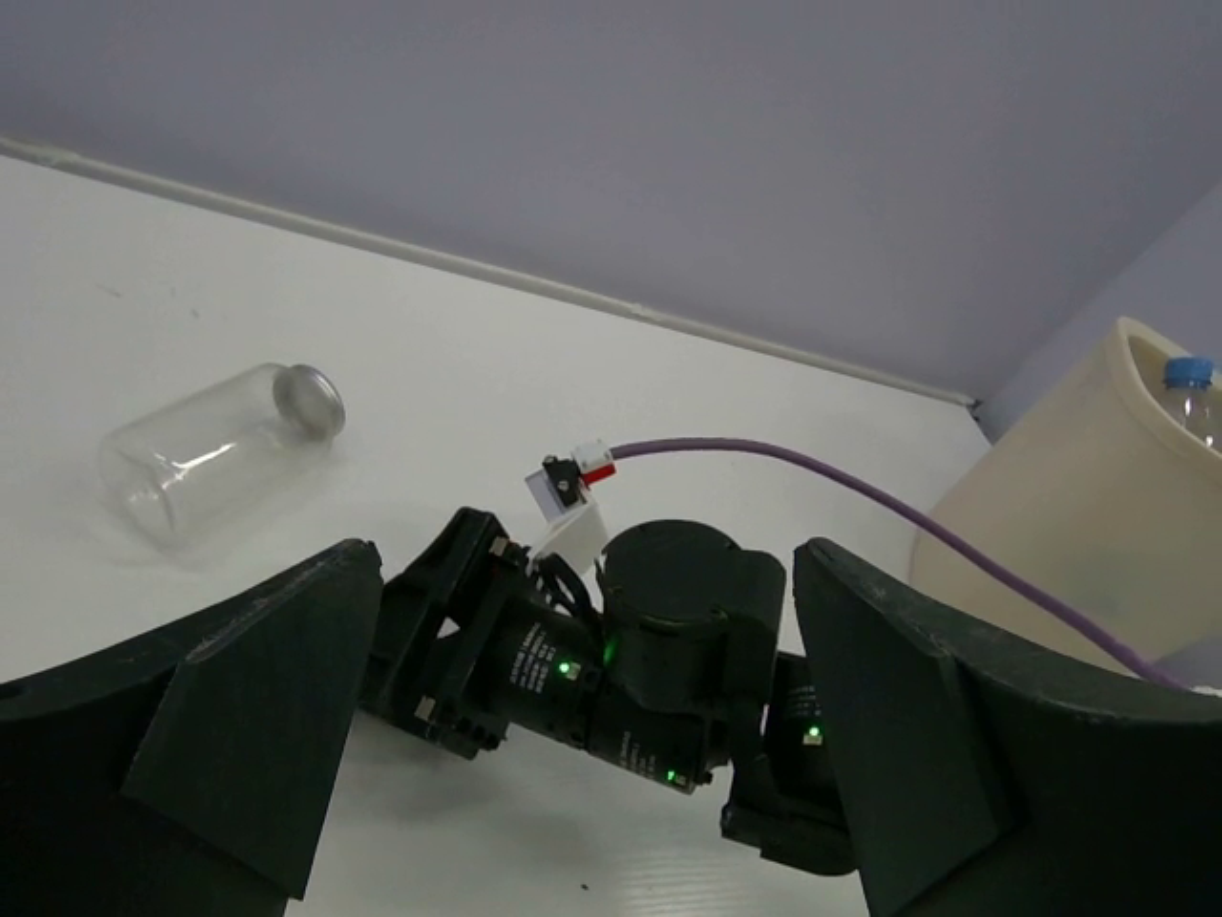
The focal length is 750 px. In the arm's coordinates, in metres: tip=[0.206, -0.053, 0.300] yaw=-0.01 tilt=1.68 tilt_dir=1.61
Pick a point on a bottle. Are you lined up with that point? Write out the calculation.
Bottle: pixel (197, 459)
Where the gripper would land if it went straight down: below the picture
Error right in the picture ~ -0.144 m
Error up in the picture ~ 0.214 m
Picture right, in the arm's axes = (cos(yaw), sin(yaw)) = (cos(-0.01), sin(-0.01)) = (1.000, -0.010)
Picture up, in the arm's axes = (-sin(yaw), cos(yaw)) = (0.010, 1.000)
Move = error right * picture right + error up * picture up = -0.144 * (1.000, -0.010) + 0.214 * (0.010, 1.000) = (-0.142, 0.215) m
Target = tip + move = (0.206, -0.053) + (-0.142, 0.215) = (0.064, 0.162) m
Length of the move = sqrt((-0.142)**2 + 0.215**2) = 0.258 m
Lined up (within 0.02 m)? 0.258 >= 0.02, so no
